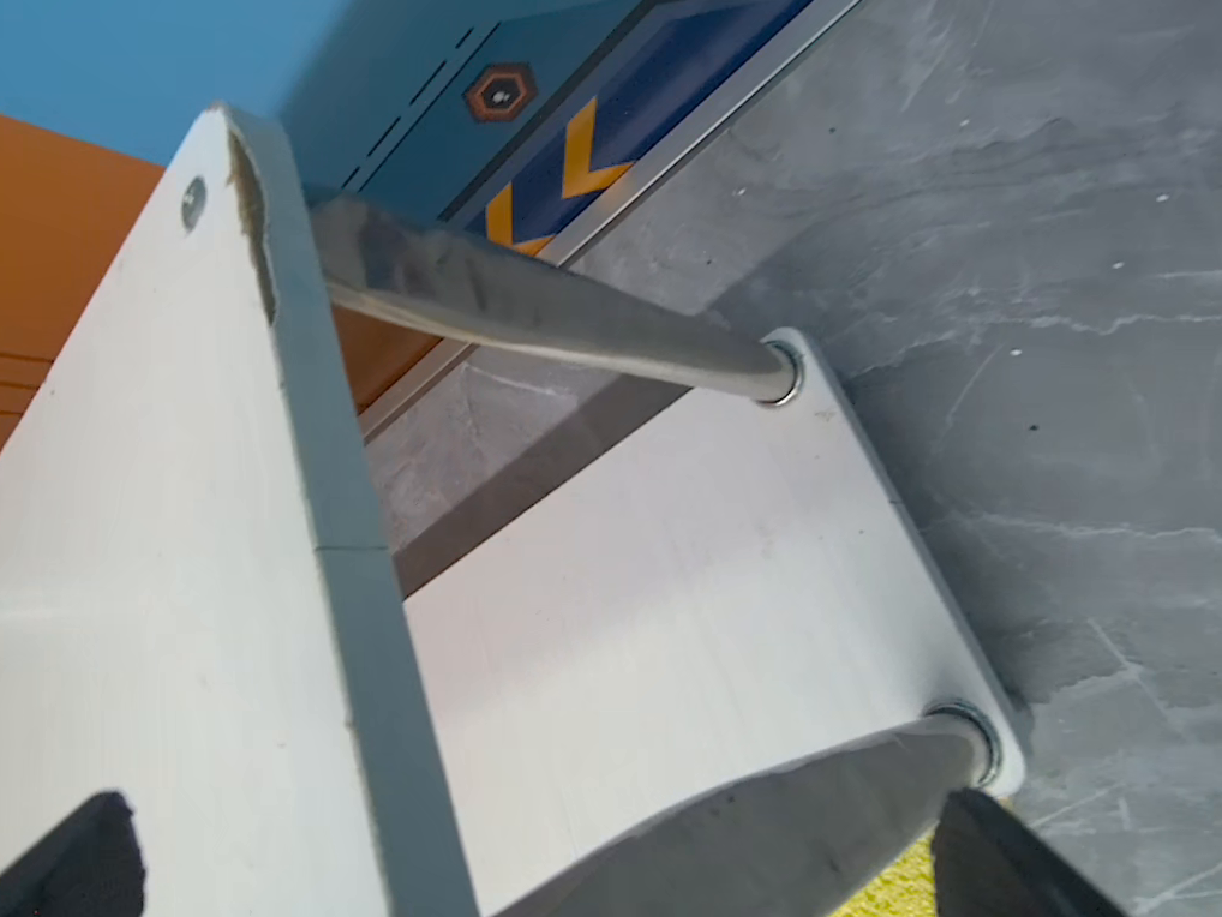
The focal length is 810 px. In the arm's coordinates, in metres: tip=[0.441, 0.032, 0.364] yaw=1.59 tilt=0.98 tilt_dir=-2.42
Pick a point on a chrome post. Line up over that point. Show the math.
Chrome post: at (718, 871)
Spot straight below the gripper: (1103, 633)
Offset right in the picture ≈ -0.035 m
Offset up in the picture ≈ -0.034 m
Picture right, in the arm's axes = (cos(yaw), sin(yaw)) = (cos(1.59), sin(1.59)) = (-0.019, 1.000)
Picture up, in the arm's axes = (-sin(yaw), cos(yaw)) = (-1.000, -0.019)
Move = offset right · picture right + offset up · picture up = -0.035 · (-0.019, 1.000) + (-0.034) · (-1.000, -0.019) = (0.035, -0.034) m
Goal = tip + move = (0.441, 0.032) + (0.035, -0.034) = (0.476, -0.002) m
Length of the move = √(0.035² + (-0.034)²) = 0.049 m
Already lined up (within 0.02 m)? 0.049 ≥ 0.02, so no
